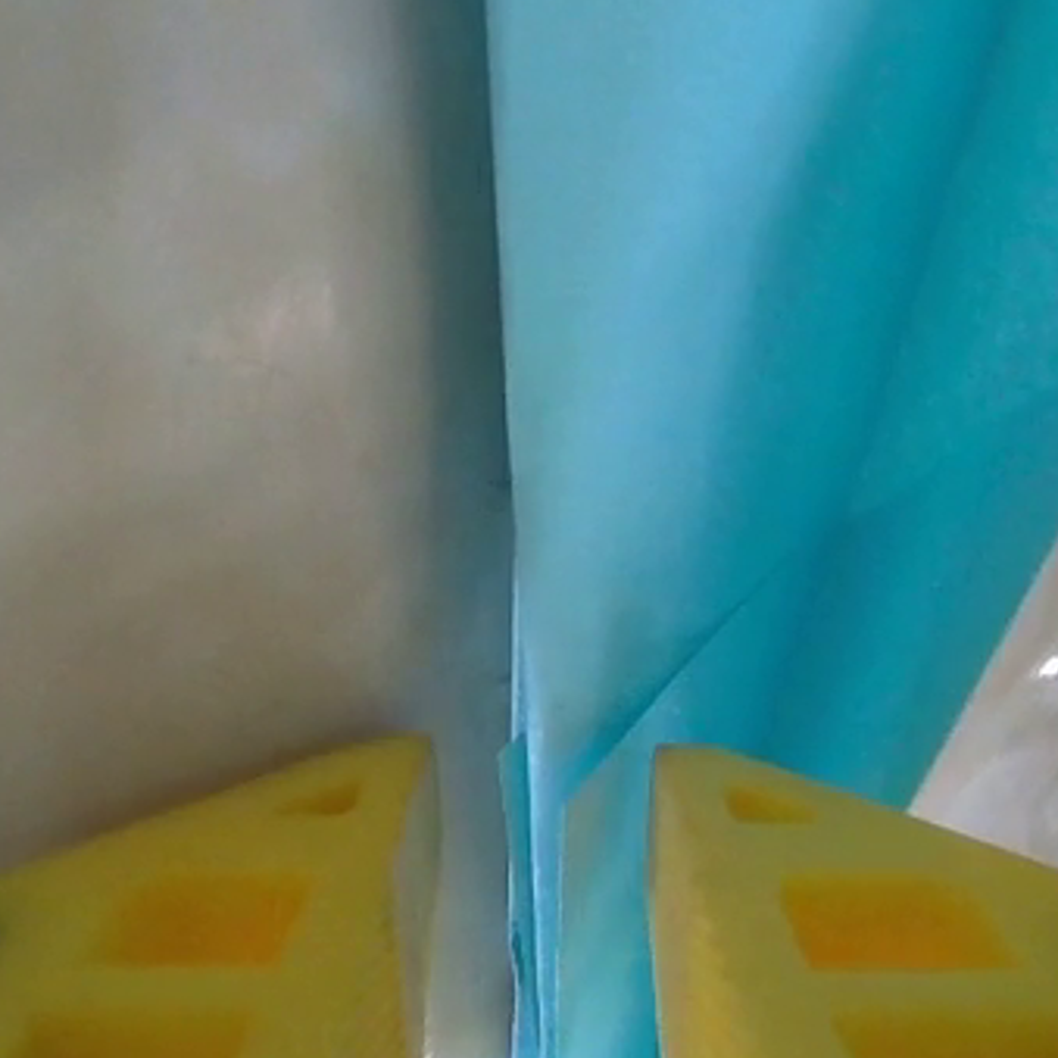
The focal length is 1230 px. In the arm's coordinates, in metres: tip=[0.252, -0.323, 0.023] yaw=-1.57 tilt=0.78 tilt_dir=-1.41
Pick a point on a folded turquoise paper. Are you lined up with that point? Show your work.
Folded turquoise paper: pixel (837, 220)
Going straight down, the gripper lands at: (496, 767)
Error right in the picture ≈ 0.040 m
Error up in the picture ≈ 0.038 m
Picture right, in the arm's axes = (cos(yaw), sin(yaw)) = (cos(-1.57), sin(-1.57)) = (0.001, -1.000)
Picture up, in the arm's axes = (-sin(yaw), cos(yaw)) = (1.000, 0.001)
Move = error right × picture right + error up × picture up = 0.040 × (0.001, -1.000) + 0.038 × (1.000, 0.001) = (0.038, -0.040) m
Goal = tip + move = (0.252, -0.323) + (0.038, -0.040) = (0.290, -0.363) m
Distance to move = √(0.038² + (-0.040)²) = 0.055 m
Lined up (within 0.02 m)? 0.055 ≥ 0.02, so no
